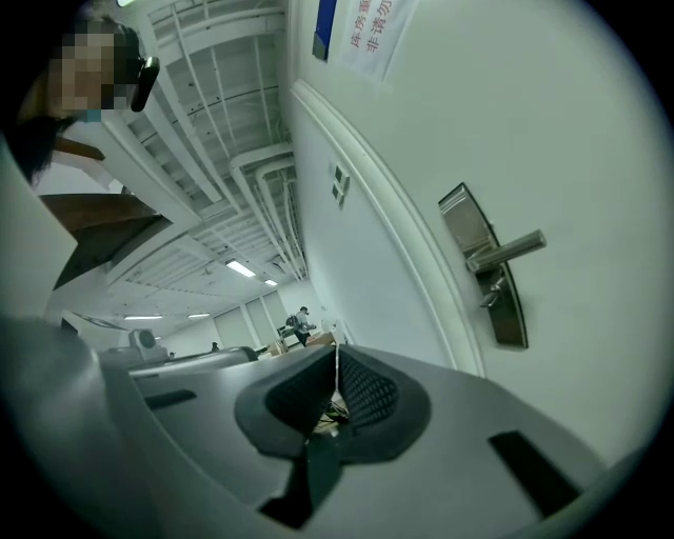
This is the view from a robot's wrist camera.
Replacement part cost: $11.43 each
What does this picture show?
A fisheye view from a gripper shows a white door with a metal handle on the right, a large room with exposed ceiling pipes, and people in the room.
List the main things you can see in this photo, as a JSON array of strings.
["door", "door handle", "sign with red characters", "wall switches", "ceiling pipes", "ceiling lights", "black gripper fingers", "people", "boxes"]
Do you think the spot at pixel (x=384, y=157) or the point at (x=467, y=222) is closer to the camera?
The point at (x=467, y=222) is in front.
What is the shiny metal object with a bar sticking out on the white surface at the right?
It is a door handle.
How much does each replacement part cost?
Each replacement part costs $11.43.
